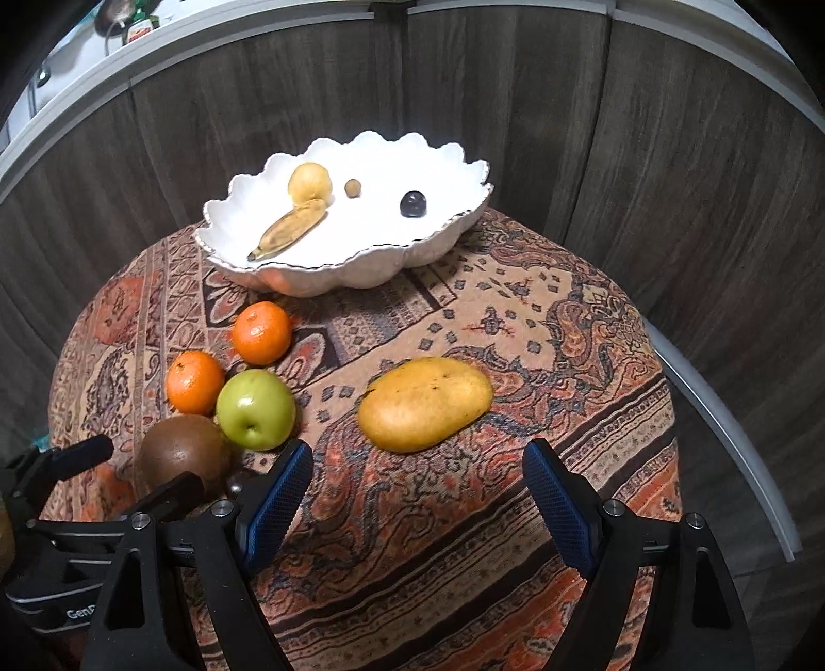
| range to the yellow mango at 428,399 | 16.3 cm |
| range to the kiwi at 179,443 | 13.3 cm |
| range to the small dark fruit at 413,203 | 29.9 cm |
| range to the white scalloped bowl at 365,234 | 30.1 cm |
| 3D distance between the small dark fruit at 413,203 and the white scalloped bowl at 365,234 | 5.9 cm |
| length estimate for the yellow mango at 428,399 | 7.1 cm |
